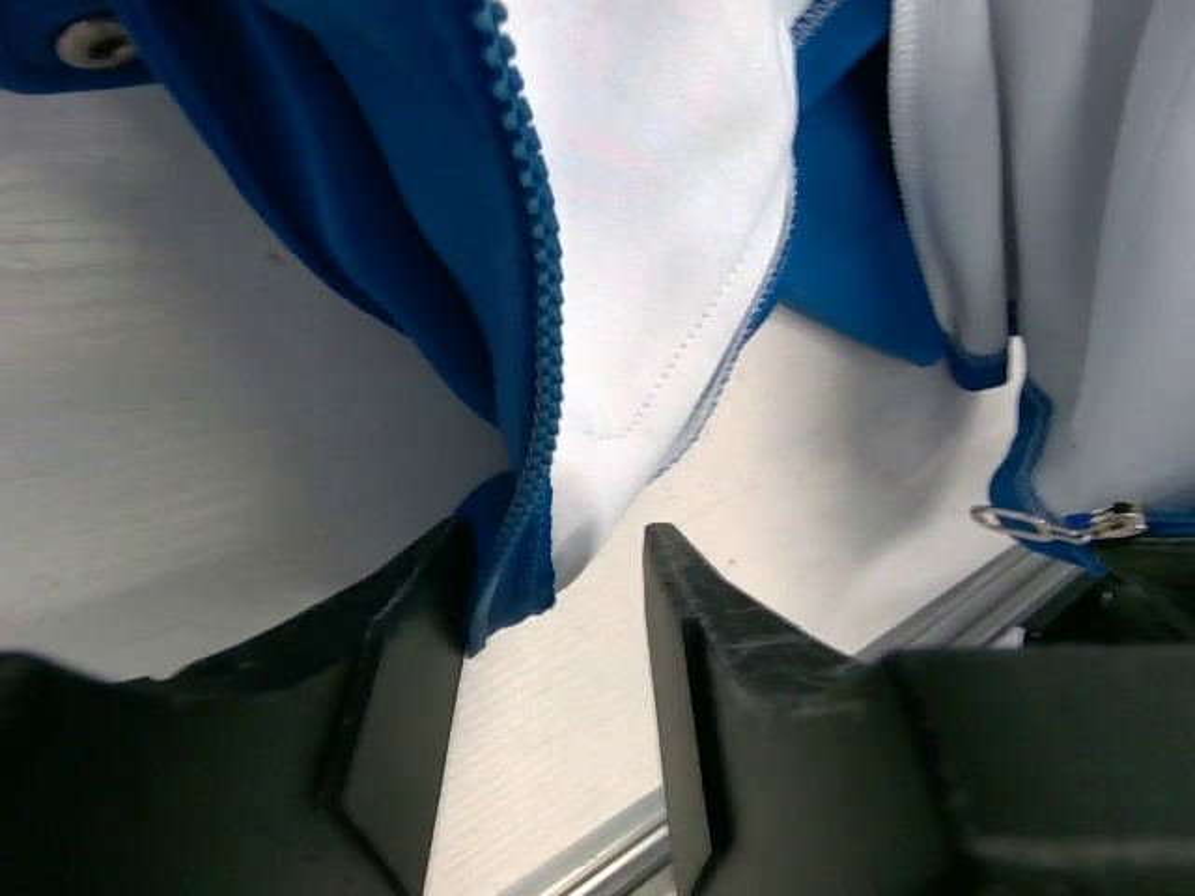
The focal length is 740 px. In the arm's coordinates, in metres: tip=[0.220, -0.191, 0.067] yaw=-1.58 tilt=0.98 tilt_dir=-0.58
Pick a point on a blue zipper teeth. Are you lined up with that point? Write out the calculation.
Blue zipper teeth: at (546, 363)
Going straight down, the gripper lands at: (441, 503)
Offset right in the image: about -0.021 m (measured in the arm's xy plane; from this camera angle, the point appears right of the landing spot)
Offset up in the image: about 0.034 m
Image right, in the arm's axes = (cos(yaw), sin(yaw)) = (cos(-1.58), sin(-1.58)) = (-0.009, -1.000)
Image up, in the arm's axes = (-sin(yaw), cos(yaw)) = (1.000, -0.009)
Move = offset right * image right + offset up * image up = -0.021 * (-0.009, -1.000) + 0.034 * (1.000, -0.009) = (0.034, 0.021) m
New position = tip + move = (0.220, -0.191) + (0.034, 0.021) = (0.254, -0.170) m
Distance to move = sqrt(0.034^2 + 0.021^2) = 0.040 m
Lined up (within 0.02 m)? 0.040 >= 0.02, so no
